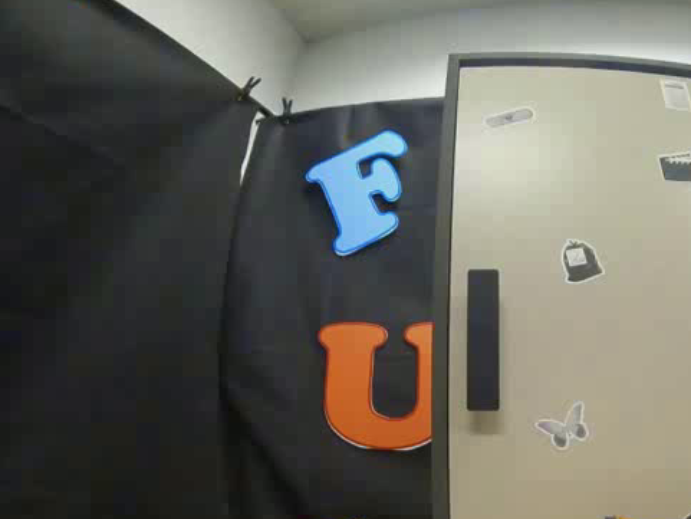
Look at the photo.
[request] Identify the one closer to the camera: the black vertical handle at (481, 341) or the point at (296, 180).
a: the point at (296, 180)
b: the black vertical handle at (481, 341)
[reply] b: the black vertical handle at (481, 341)
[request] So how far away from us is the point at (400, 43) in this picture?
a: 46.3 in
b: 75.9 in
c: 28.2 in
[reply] b: 75.9 in
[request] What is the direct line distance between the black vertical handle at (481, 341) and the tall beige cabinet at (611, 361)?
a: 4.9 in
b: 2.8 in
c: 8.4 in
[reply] a: 4.9 in
